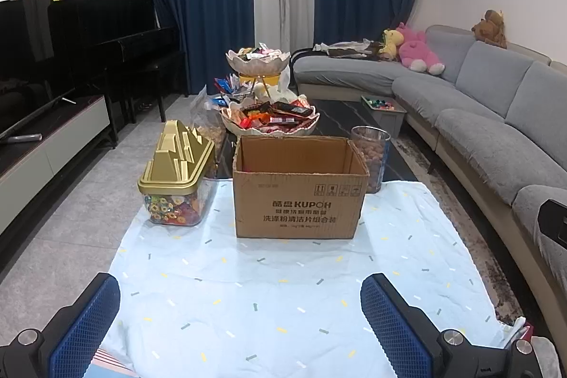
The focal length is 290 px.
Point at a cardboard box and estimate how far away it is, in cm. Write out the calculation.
Pixel: (300, 187)
Endpoints: (233, 187), (365, 188)
Span in the image = √((365 - 233)² + (188 - 187)²) = 132 px
Physical span ≈ 22.8 cm
Depth = focal length × physical span / span in the image = 290 × 22.8 / 132 = 50.1 cm
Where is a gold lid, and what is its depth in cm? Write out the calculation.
Pixel: (176, 170)
Endpoints: (154, 154), (202, 177)
Span in the image = √((202 - 154)² + (177 - 154)²) = 53 px
Physical span ≈ 10.5 cm
Depth = focal length × physical span / span in the image = 290 × 10.5 / 53 = 57.5 cm
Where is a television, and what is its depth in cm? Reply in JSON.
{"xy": [5, 62], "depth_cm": 106.6}
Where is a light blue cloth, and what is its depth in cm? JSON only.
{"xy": [250, 329], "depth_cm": 40.2}
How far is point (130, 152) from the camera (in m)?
1.829
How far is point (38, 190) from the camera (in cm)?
117.3
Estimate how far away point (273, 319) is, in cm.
41.5
